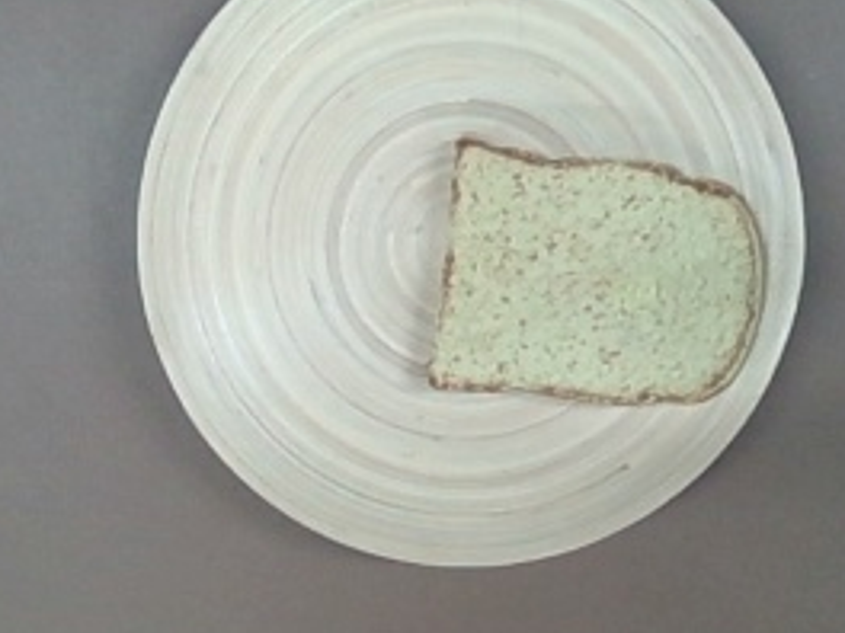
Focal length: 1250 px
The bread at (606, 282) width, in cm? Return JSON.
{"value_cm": 14.3}

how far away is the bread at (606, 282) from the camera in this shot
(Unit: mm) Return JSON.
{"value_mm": 568}

